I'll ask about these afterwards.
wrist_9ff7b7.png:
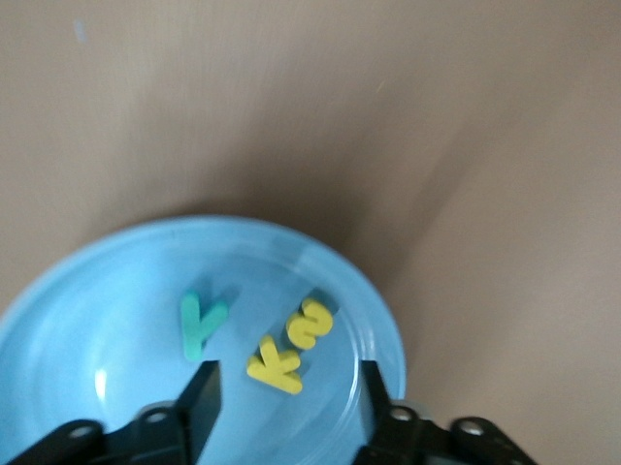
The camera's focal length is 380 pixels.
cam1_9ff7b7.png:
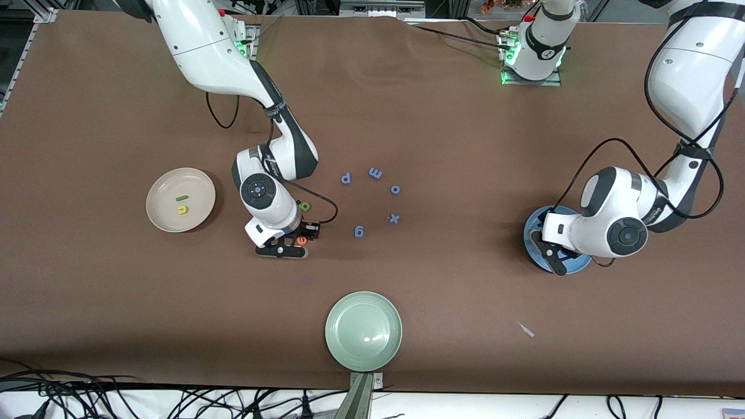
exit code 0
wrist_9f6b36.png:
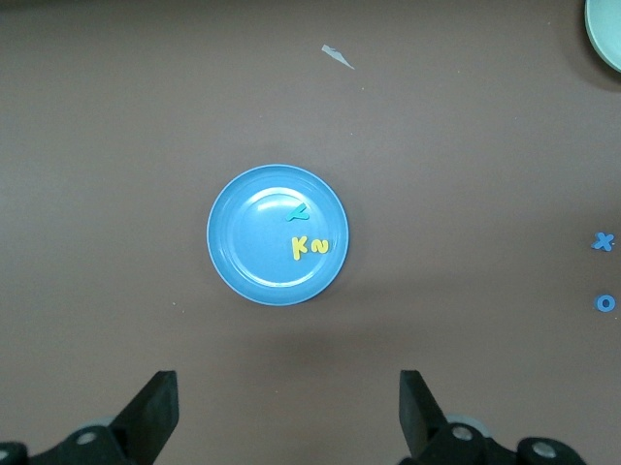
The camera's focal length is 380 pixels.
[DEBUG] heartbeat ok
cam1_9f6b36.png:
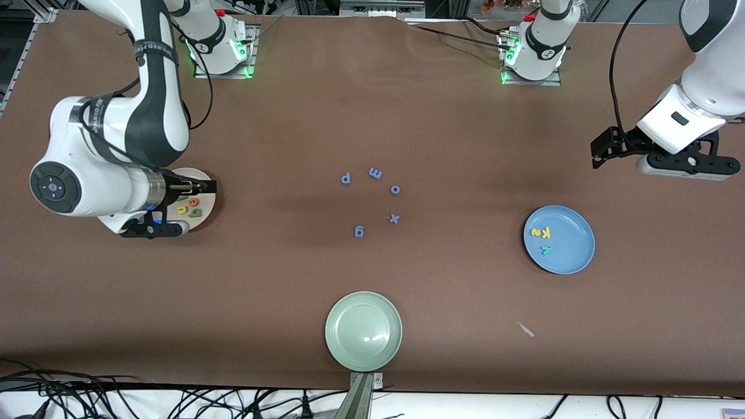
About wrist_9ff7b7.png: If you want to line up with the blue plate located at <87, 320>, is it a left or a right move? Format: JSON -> {"estimate": "left"}
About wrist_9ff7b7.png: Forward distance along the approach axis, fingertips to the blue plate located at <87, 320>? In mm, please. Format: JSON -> {"estimate_mm": 12}
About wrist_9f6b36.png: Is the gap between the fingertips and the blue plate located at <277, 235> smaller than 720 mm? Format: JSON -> {"estimate": true}
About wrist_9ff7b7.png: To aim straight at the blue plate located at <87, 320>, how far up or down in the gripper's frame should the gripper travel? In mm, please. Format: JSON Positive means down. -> {"down_mm": -22}
